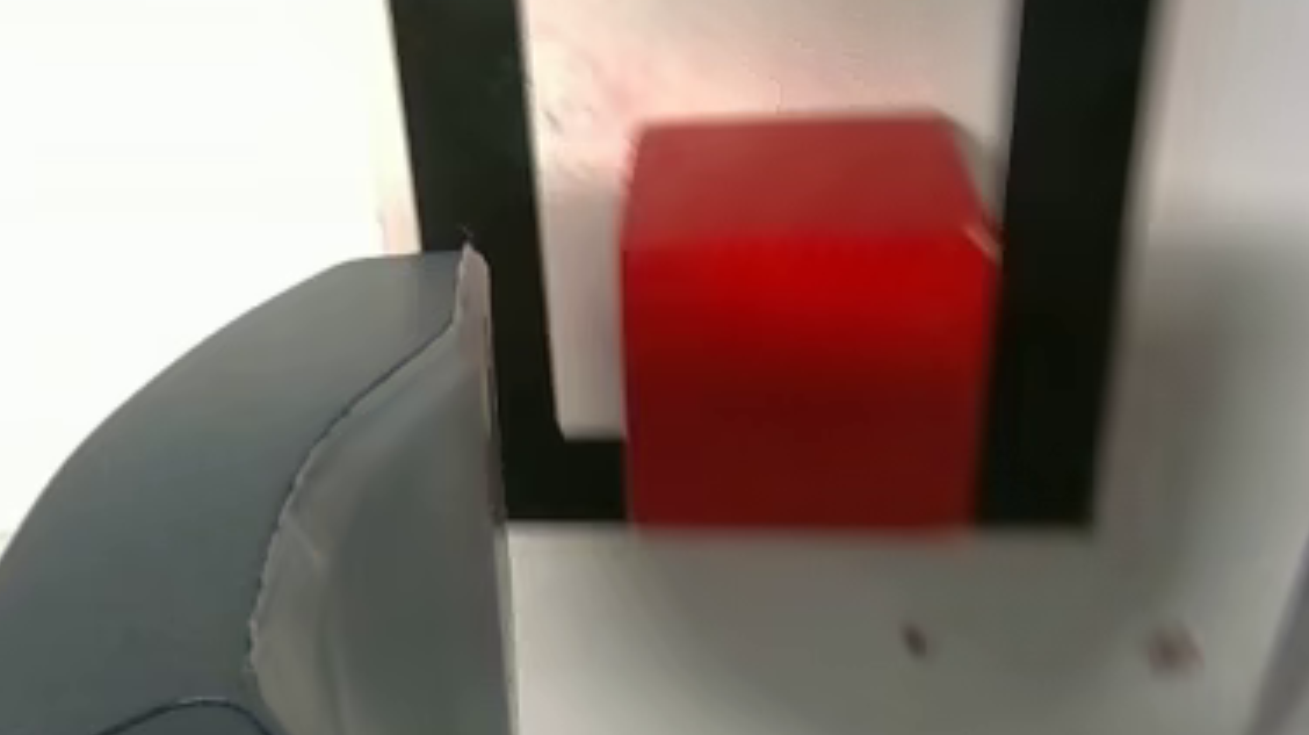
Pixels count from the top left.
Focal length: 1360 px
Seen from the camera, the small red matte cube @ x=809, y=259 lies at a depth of 15 cm.
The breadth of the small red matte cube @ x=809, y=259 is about 4 cm.
